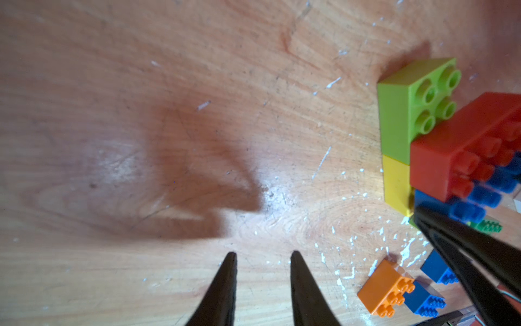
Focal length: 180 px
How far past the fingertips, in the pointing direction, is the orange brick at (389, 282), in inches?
Roughly 1.8in.

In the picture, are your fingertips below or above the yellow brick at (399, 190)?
In the picture, the fingertips are below the yellow brick at (399, 190).

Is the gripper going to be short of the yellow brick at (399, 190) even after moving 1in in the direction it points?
Yes.

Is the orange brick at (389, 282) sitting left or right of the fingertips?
Looks like right.

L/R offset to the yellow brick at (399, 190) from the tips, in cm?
Around 10.0cm to the right.

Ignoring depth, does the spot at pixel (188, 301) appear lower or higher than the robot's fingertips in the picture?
In the picture, the spot at pixel (188, 301) appears lower than the robot's fingertips.

